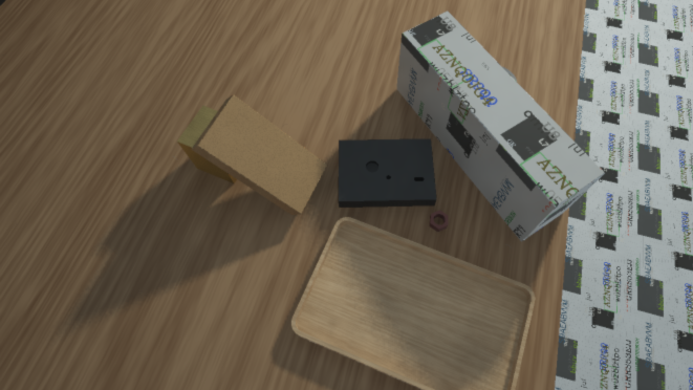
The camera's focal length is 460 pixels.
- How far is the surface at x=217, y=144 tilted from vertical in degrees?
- 51°
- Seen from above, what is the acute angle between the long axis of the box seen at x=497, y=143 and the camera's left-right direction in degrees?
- 59°
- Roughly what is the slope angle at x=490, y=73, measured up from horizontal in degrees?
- 0°
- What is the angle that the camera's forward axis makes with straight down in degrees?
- 23°
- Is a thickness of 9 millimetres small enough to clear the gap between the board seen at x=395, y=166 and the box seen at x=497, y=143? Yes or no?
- Yes
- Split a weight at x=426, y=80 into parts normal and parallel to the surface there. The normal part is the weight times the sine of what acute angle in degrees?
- 0°
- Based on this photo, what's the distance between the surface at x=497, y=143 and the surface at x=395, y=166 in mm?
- 125 millimetres
